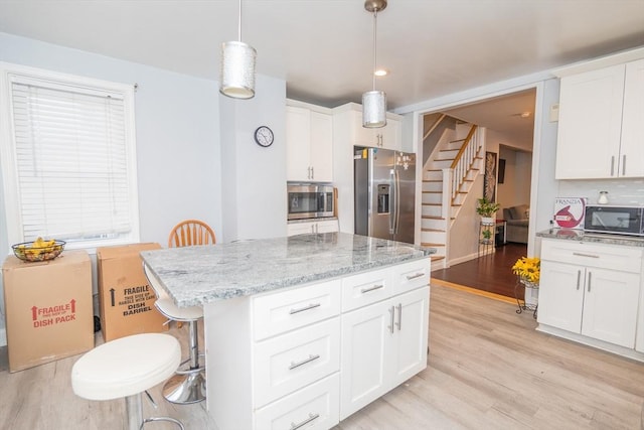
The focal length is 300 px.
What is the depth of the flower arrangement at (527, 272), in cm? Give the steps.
Edges: (511, 269), (540, 269)
Actual size ~ 28.8 cm
Size in the image = 540 - 511 = 29 px
Distance from the camera = focal length * actual size / size in the image = 300 * 28.8 / 29 = 297.9 cm
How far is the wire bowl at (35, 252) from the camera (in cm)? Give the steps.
Edges: (13, 253), (64, 248)
Actual size ~ 37.5 cm
Size in the image = sqrt((64 - 13)**2 + (253 - 248)**2) = 51 px
Distance from the camera = focal length * actual size / size in the image = 300 * 37.5 / 51 = 220.6 cm
